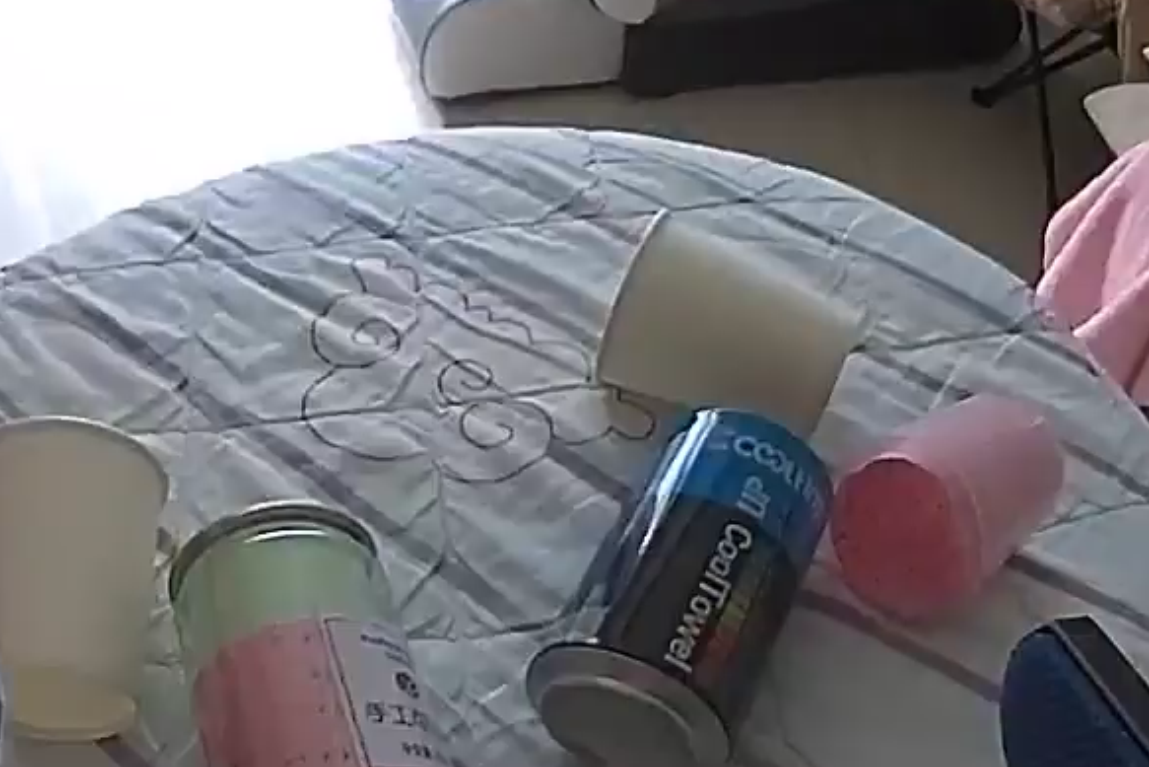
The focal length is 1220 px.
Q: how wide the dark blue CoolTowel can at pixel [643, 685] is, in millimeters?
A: 58 millimeters.
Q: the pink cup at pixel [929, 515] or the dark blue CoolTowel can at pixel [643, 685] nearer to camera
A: The dark blue CoolTowel can.
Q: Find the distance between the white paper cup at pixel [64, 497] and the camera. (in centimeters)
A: 36.2 centimeters.
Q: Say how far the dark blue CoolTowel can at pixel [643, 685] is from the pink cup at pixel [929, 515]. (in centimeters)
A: 12.2 centimeters.
